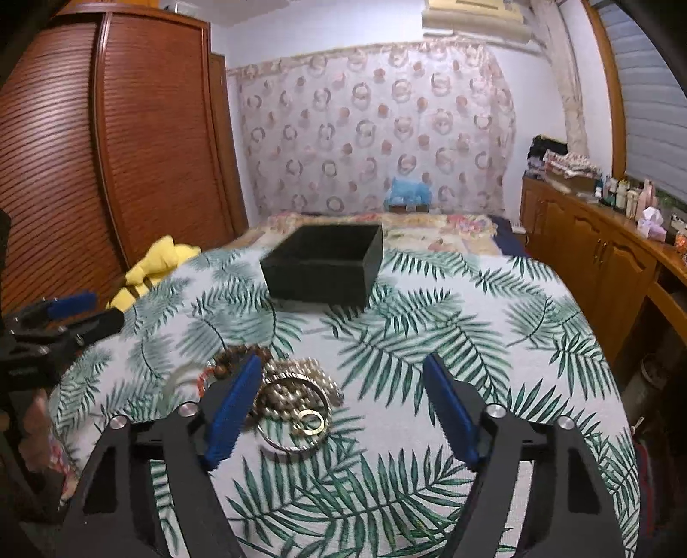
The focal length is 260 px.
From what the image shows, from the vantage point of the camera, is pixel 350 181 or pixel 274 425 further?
pixel 350 181

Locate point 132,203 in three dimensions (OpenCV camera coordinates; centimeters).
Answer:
(-83.4, -34.4, 76.2)

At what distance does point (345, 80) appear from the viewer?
1624 mm

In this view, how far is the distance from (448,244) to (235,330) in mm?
1048

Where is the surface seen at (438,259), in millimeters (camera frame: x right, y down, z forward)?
(145, -46, 382)

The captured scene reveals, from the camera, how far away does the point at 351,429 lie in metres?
0.177

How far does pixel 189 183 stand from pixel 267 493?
1.345 metres

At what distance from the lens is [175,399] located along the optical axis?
0.675ft

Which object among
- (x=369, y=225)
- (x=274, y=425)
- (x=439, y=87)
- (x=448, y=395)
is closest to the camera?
(x=448, y=395)

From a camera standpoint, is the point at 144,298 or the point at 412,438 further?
the point at 144,298

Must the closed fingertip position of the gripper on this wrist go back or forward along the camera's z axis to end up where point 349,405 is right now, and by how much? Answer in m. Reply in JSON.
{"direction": "forward", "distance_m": 0.067}

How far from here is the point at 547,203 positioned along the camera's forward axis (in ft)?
4.408

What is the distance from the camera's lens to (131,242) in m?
0.785

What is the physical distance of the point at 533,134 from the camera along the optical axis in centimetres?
143.7

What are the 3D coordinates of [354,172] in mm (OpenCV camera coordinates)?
(103, -967, 2039)

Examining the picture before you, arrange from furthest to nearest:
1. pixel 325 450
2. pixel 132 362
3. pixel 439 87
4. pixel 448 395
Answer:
1. pixel 439 87
2. pixel 132 362
3. pixel 325 450
4. pixel 448 395

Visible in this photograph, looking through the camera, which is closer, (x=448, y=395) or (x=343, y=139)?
(x=448, y=395)

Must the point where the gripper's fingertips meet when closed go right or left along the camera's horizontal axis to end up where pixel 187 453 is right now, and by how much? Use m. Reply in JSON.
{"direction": "left", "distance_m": 0.042}

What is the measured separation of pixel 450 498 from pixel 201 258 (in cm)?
56.6

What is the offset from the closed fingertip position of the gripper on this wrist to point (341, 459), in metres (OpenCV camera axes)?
(-0.001, 0.082, 0.028)

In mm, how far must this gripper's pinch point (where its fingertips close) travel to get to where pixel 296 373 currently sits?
92

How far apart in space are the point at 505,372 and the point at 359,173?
2.112 metres

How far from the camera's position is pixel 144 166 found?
0.781 meters

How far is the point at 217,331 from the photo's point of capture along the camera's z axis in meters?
0.293

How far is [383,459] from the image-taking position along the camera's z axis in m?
0.153

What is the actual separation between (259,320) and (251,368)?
0.214 meters

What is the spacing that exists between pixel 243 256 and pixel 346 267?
275 millimetres
